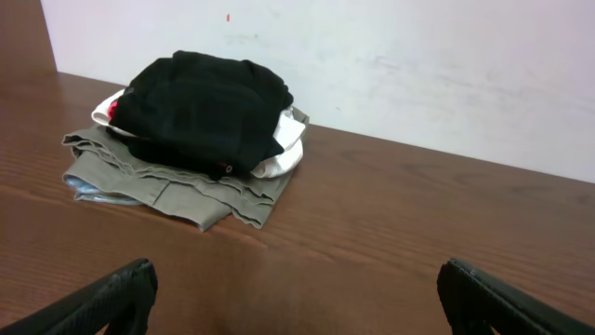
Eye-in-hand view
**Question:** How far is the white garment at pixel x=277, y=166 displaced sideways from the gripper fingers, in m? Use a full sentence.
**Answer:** Measured left/right from the fingertips, the white garment at pixel x=277, y=166 sits 0.029 meters left.

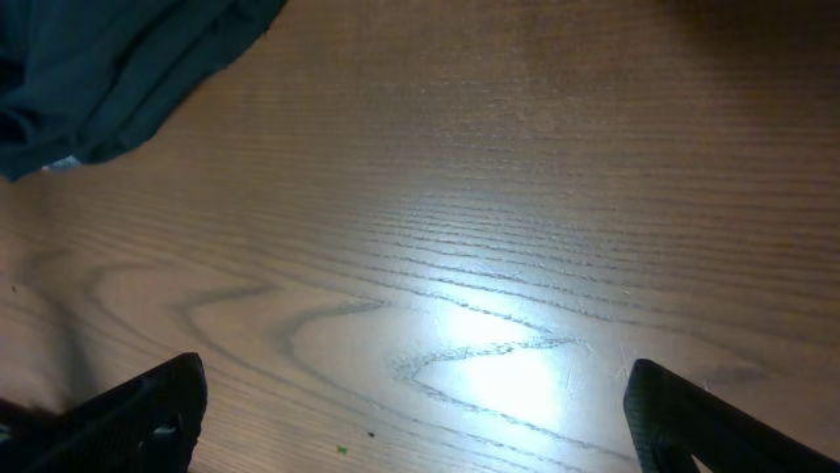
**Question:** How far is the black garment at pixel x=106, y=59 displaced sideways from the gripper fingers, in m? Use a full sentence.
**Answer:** Measured left/right from the fingertips, the black garment at pixel x=106, y=59 sits 0.211 meters left.

